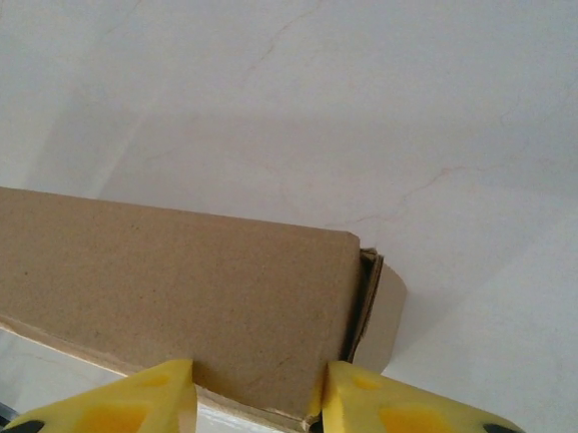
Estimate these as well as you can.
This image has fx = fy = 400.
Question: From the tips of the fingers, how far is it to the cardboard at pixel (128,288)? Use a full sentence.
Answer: Distance from the claw tips to the cardboard is estimated at 5.2 cm.

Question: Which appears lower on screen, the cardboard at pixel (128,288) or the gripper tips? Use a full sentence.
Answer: The gripper tips are lower in the picture.

